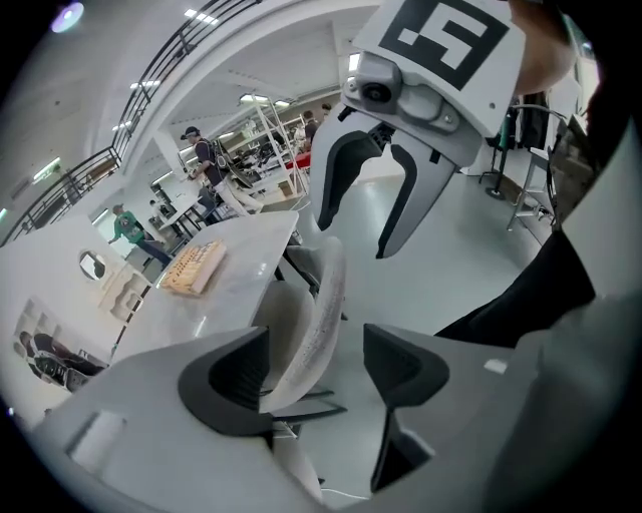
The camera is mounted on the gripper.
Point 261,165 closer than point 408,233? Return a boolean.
false
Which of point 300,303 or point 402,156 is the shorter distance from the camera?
point 402,156
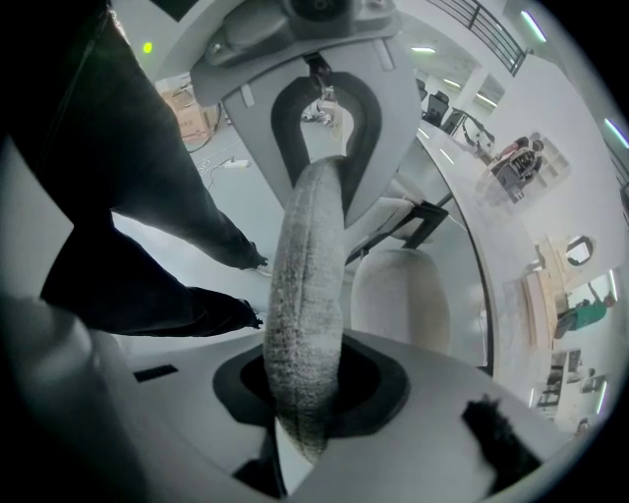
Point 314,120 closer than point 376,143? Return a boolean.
false
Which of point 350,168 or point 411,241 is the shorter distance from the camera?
point 350,168
